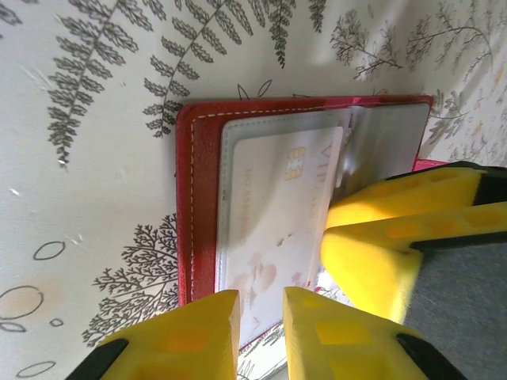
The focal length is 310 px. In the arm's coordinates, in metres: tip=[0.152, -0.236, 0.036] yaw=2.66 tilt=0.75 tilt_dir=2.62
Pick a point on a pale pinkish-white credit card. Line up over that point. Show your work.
Pale pinkish-white credit card: at (273, 206)
Spot straight below the gripper: (227, 274)
Gap right in the image ≈ 0.021 m
Gap up in the image ≈ 0.019 m
Image right, in the arm's axes = (cos(yaw), sin(yaw)) = (cos(2.66), sin(2.66)) = (-0.886, 0.463)
Image up, in the arm's axes = (-sin(yaw), cos(yaw)) = (-0.463, -0.886)
Move = gap right · image right + gap up · image up = 0.021 · (-0.886, 0.463) + 0.019 · (-0.463, -0.886) = (-0.027, -0.007) m
Target = tip + move = (0.152, -0.236) + (-0.027, -0.007) = (0.125, -0.243) m
Distance to move = √((-0.027)² + (-0.007)²) = 0.028 m
Lined up before the move (within 0.02 m)? 0.028 ≥ 0.02, so no
